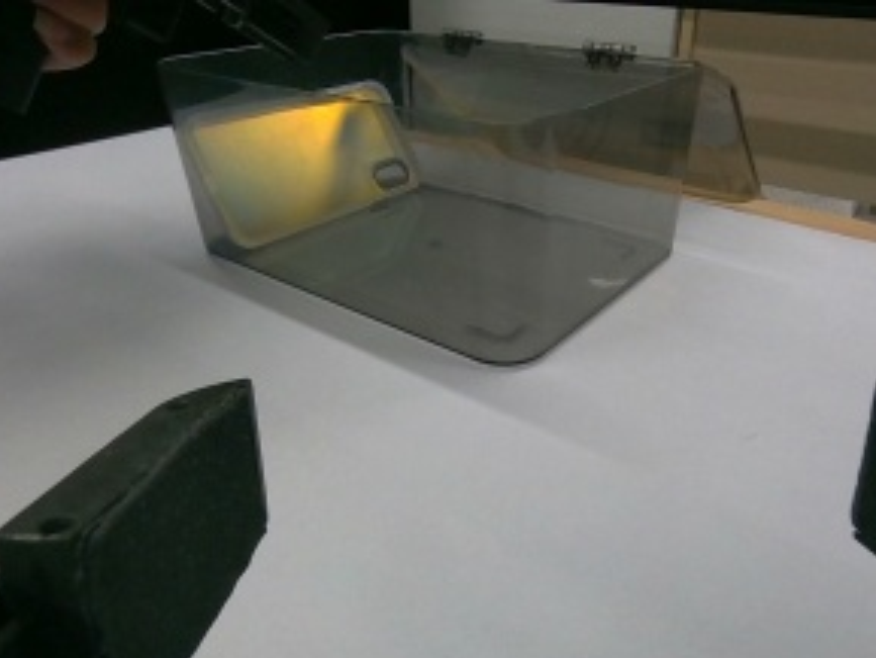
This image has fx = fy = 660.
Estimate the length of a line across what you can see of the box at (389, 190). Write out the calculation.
Real size ~ 24.9 cm
Endpoints: (189, 174), (673, 214)
Size in the image = sqrt((673 - 189)**2 + (214 - 174)**2) = 486 px
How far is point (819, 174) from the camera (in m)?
1.359
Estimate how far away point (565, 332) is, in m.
0.286
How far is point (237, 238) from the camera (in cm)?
34.1
